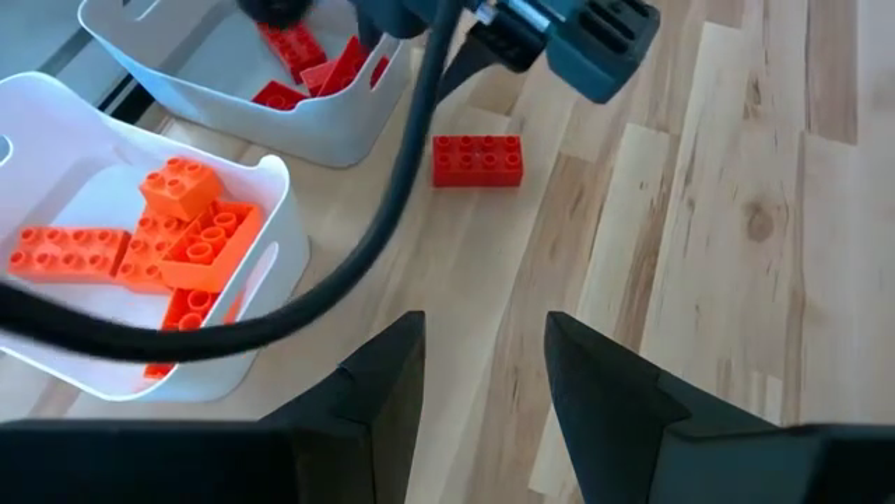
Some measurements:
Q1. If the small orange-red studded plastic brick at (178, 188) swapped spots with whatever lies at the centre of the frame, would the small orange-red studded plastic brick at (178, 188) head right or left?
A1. right

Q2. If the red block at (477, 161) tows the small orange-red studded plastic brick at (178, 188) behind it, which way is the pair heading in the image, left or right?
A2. right

